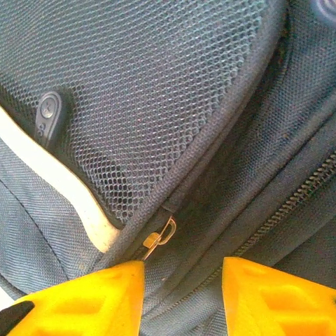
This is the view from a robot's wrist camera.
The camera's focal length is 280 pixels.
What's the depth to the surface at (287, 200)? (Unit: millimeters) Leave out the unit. 86
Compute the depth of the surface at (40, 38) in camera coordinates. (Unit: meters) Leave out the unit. 0.109
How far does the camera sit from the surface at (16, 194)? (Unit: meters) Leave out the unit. 0.118
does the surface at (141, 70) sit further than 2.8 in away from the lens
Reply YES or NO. YES
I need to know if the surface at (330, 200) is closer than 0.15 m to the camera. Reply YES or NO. YES
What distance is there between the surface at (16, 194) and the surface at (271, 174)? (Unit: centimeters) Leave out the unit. 10.2
